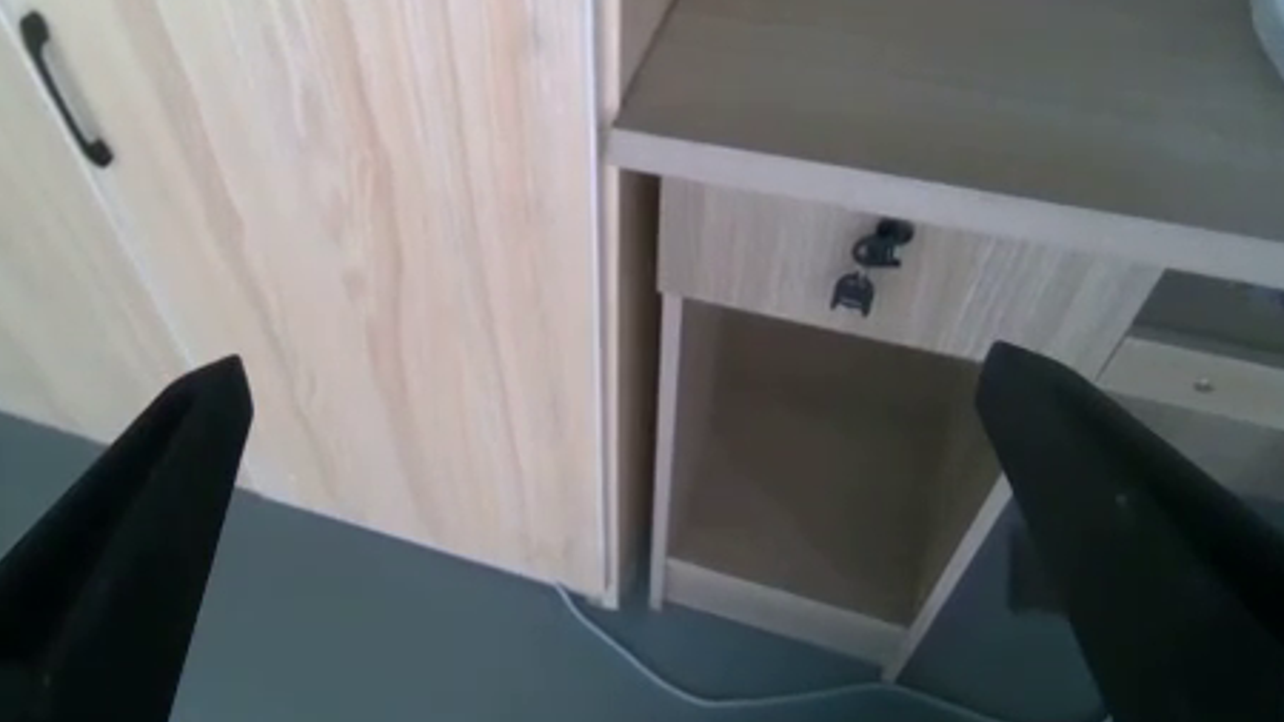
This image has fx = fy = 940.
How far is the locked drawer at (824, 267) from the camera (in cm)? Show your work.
Physical span: about 28.2 cm
Opposite edges: (659, 236), (1122, 324)
Apparent span = sqrt((1122 - 659)^2 + (324 - 236)^2) = 471 px
Depth = focal length * physical span / apparent span = 940 * 28.2 / 471 = 56.3 cm
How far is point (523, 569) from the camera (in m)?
1.04
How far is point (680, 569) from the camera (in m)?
1.02
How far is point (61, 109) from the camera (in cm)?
67.6
